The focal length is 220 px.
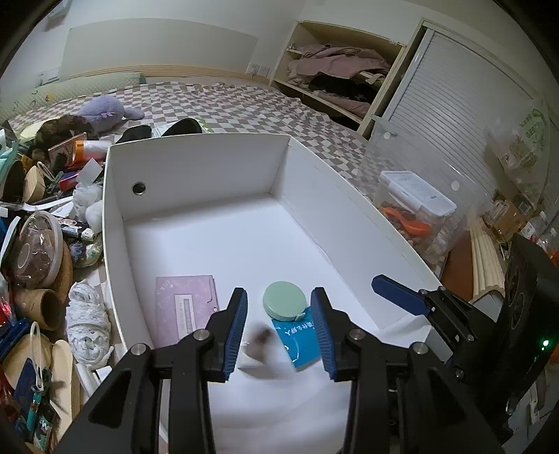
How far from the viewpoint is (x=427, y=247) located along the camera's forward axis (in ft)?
1.19

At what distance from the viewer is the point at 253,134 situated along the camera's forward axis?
27.2 cm

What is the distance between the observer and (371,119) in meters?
0.87

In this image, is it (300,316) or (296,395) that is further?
(300,316)

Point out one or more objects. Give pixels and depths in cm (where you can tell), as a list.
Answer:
- small brown-capped bottle (260, 344): 20.2 cm
- orange scoop (415, 227): 30.6 cm
- pink packet (183, 307): 19.6 cm
- white box (196, 140): 22.9 cm
- purple plush (105, 108)
- round green compact (285, 301): 22.9 cm

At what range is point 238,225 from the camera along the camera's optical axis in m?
0.31

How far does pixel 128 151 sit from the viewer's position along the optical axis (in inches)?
7.17

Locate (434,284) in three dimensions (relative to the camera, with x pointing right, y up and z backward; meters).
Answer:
(0.172, -0.050, -0.187)

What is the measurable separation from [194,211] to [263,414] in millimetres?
274

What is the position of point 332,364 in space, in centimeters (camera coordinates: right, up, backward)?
(2.0, -4.5, -6.6)

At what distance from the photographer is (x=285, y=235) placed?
1.063 ft

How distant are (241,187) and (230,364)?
293 mm

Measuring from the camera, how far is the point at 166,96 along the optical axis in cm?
63.4

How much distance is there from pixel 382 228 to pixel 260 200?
209 millimetres

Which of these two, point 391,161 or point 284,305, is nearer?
point 284,305

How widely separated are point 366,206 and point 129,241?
29.8 cm

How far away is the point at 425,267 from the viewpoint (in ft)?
0.63
